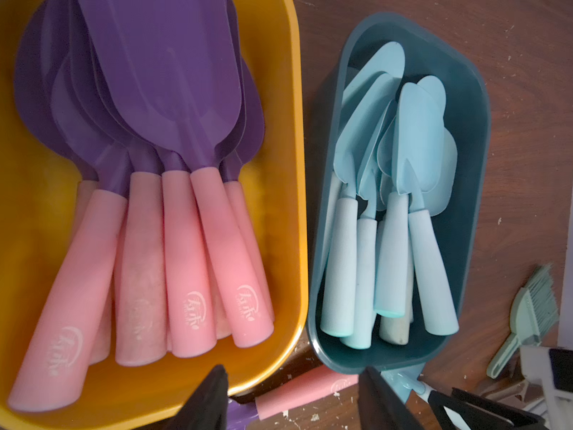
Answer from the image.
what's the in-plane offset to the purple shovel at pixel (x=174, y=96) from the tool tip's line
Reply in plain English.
The move is 0.064 m to the left and 0.086 m up.
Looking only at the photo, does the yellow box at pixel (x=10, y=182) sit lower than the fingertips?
No.
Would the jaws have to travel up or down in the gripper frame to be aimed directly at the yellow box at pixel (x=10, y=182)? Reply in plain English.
In the gripper frame, pointing straight at the yellow box at pixel (x=10, y=182) requires the gripper to move up.
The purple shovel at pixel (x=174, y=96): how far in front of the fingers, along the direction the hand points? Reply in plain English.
Roughly 0.087 m.
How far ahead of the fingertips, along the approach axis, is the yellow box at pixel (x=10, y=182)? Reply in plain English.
Around 0.061 m forward.
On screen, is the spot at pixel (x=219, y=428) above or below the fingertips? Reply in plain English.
The spot at pixel (x=219, y=428) appears below the fingertips in the photo.
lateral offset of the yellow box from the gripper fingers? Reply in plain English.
About 0.150 m to the left, I think.
